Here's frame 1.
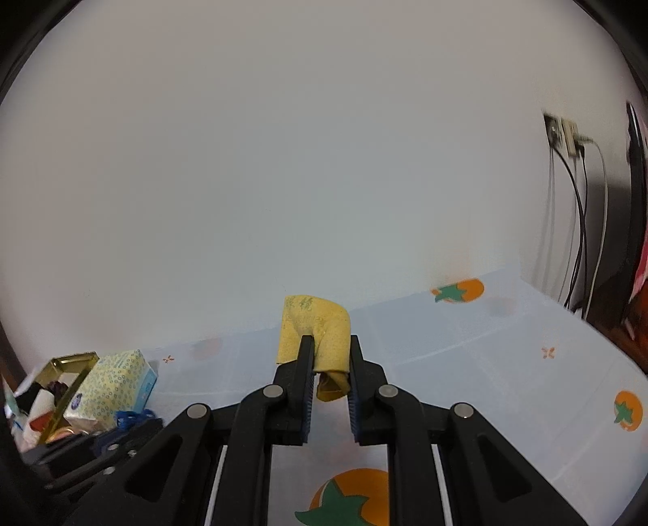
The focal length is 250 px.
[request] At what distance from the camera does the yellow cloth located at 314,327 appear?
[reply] 124 mm
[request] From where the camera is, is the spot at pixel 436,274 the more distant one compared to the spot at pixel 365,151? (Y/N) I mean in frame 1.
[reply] Y
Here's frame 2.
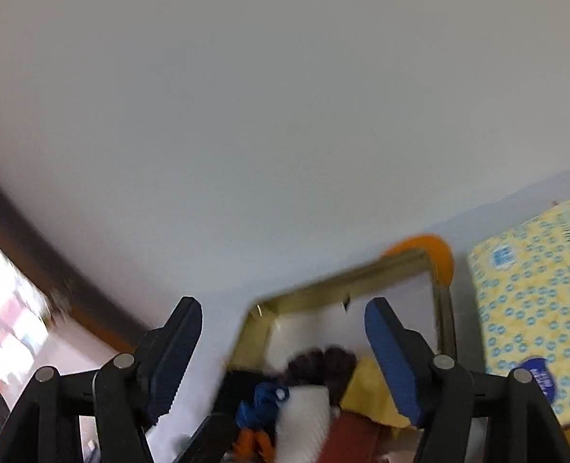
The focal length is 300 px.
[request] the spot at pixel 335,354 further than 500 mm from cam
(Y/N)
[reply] N
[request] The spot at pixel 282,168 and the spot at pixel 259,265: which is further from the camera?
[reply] the spot at pixel 259,265
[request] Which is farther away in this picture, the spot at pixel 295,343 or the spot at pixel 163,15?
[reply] the spot at pixel 295,343
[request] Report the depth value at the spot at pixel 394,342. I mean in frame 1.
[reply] 258 mm
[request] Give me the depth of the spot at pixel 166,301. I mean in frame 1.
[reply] 311 mm
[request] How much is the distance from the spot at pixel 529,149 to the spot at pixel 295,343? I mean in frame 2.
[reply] 304 mm
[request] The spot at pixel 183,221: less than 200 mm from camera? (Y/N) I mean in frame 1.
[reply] N
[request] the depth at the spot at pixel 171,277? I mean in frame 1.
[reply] 298 mm
